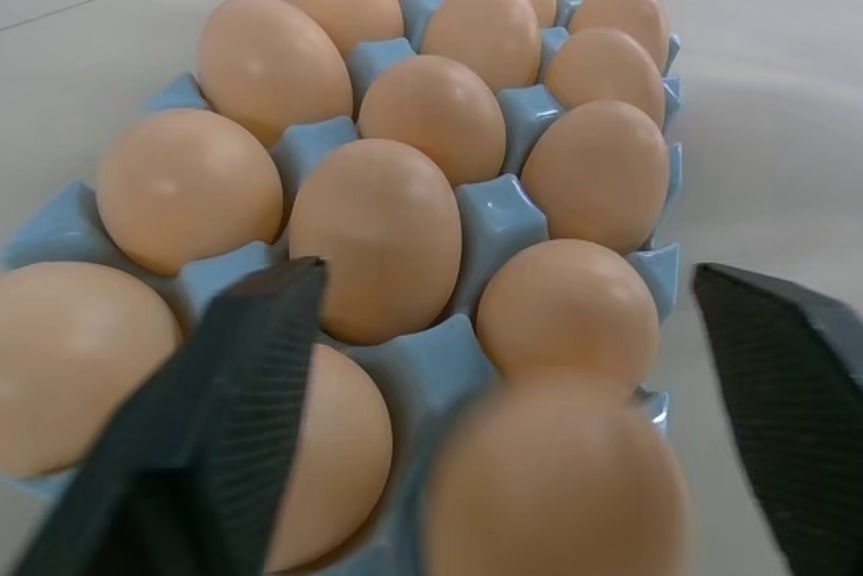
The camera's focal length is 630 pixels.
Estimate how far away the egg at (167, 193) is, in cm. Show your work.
Physical size ≈ 3.6 cm
Edge pixels: (100, 216), (270, 159)
Size in the image = sqrt((270 - 100)^2 + (216 - 159)^2) = 179 px
Distance = focal length * physical size / size in the image = 630 * 3.6 / 179 = 12.7 cm
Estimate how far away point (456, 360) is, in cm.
12.2
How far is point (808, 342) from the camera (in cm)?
7.1
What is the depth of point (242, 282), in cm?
9.2
